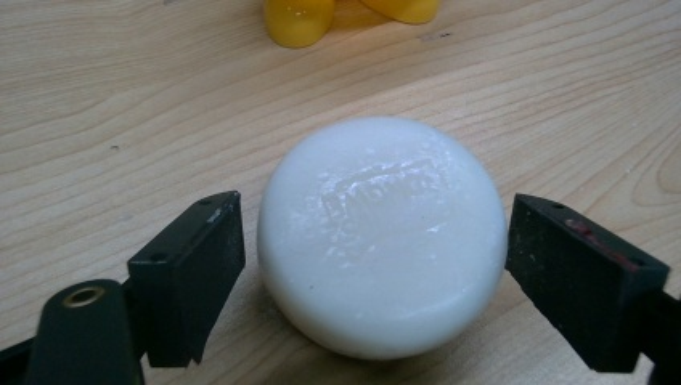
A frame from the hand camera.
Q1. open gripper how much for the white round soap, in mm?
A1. 57

